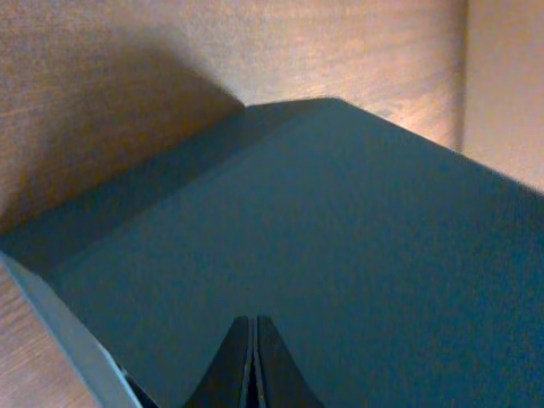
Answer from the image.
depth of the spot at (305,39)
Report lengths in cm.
35.2cm
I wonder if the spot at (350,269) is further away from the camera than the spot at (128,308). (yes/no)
Yes
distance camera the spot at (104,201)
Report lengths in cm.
18.7cm
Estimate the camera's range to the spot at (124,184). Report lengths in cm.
20.4cm
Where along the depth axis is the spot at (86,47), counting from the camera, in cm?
19.8cm
